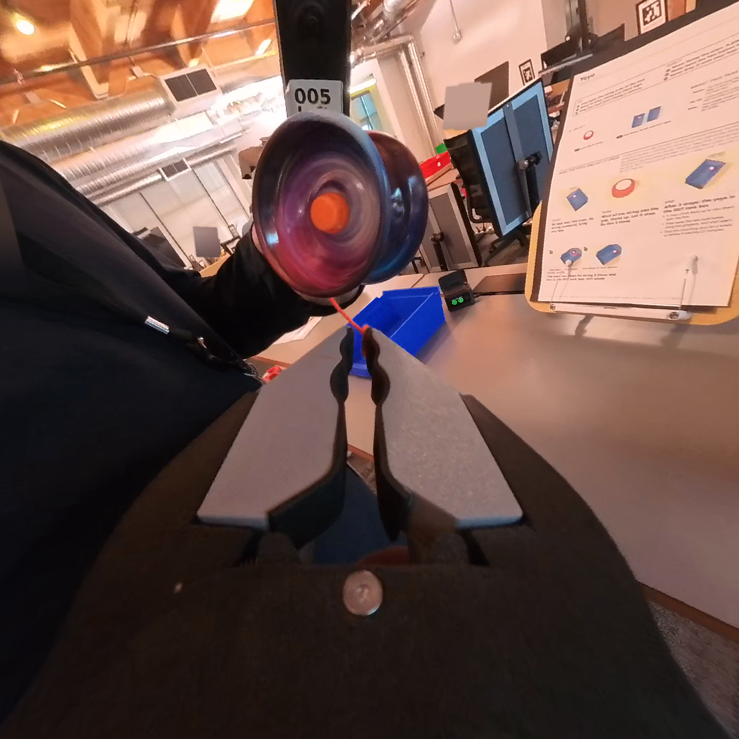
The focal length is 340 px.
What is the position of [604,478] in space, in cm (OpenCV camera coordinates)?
(30.6, 14.1, 44.9)

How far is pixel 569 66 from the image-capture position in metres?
2.272

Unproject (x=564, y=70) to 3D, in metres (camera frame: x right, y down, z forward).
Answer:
(1.331, -2.051, 2.293)

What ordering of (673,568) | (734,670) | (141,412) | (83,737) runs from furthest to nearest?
(734,670), (673,568), (141,412), (83,737)

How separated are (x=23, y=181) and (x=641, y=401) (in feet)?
2.384

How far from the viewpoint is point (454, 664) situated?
1.74 inches

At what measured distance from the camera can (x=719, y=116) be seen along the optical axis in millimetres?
491

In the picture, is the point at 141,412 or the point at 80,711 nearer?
the point at 80,711

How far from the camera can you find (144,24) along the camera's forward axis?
3.728 m

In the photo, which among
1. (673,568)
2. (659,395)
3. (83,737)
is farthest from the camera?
(659,395)

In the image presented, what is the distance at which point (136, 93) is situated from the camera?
368.4cm

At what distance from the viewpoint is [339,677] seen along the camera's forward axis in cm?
4.3

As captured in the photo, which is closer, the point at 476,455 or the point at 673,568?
the point at 476,455

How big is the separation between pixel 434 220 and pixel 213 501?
1.310 meters

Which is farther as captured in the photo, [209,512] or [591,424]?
[591,424]

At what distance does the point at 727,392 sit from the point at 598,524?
599 millimetres

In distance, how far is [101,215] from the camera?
31.4cm

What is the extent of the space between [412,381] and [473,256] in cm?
124.8

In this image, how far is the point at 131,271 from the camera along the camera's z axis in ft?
0.840

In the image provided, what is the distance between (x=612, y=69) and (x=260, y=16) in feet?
20.222

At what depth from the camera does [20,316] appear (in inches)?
6.80

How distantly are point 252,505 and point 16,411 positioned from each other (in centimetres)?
16.2

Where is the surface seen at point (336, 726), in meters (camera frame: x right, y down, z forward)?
(-0.004, 0.041, 0.039)
